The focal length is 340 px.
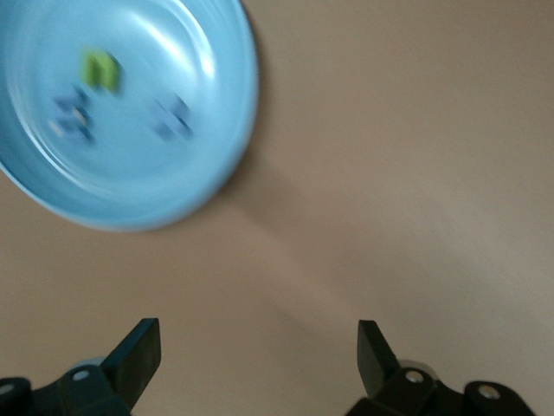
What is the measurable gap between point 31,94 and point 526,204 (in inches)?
14.15

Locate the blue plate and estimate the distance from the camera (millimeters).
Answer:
(200, 52), 224 millimeters

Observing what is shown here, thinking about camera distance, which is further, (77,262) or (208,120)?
(77,262)

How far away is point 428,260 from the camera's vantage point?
24.8cm

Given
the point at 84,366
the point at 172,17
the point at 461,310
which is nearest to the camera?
the point at 84,366

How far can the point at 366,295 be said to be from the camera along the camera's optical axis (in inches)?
10.14

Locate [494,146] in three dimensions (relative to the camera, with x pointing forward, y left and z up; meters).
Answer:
(0.227, -0.147, 0.044)

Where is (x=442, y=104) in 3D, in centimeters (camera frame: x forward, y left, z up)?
(22.4, -11.0, 7.2)

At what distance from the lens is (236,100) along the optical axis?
218 mm

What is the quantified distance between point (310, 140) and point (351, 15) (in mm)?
84

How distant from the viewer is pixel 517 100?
22.0cm

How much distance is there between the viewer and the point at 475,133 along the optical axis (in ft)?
0.74

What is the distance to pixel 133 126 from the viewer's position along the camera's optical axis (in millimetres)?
238

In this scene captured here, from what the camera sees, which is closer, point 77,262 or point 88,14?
point 88,14

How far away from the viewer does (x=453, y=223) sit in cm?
24.1

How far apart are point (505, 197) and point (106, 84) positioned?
287 mm

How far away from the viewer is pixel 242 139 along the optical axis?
213 millimetres

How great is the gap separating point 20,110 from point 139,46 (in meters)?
0.10
